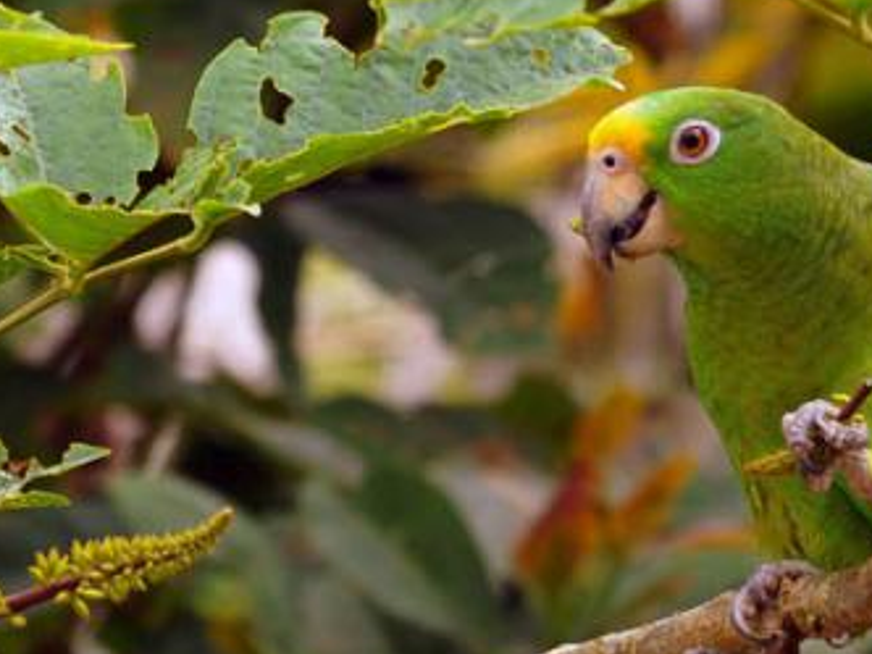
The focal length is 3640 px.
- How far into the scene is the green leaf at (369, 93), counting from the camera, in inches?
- approx. 44.7 in
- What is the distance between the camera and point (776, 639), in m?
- approx. 1.234 m
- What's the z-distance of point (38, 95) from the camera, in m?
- approx. 1.177 m
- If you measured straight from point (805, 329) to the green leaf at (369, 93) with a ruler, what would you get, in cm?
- approx. 43.3 cm
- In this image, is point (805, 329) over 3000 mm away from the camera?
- nope
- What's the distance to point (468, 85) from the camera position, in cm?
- approx. 112.6 cm
